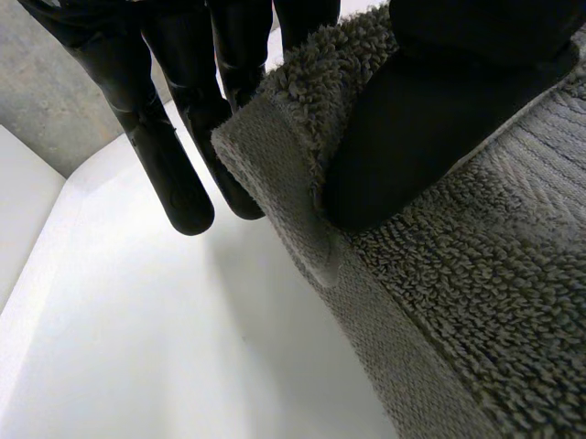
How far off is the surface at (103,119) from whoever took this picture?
The surface at (103,119) appears at a camera distance of 496 mm.

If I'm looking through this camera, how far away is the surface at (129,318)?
The surface at (129,318) sits 198 mm from the camera.

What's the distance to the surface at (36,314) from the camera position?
Measured from the camera, the surface at (36,314) is 264 mm away.

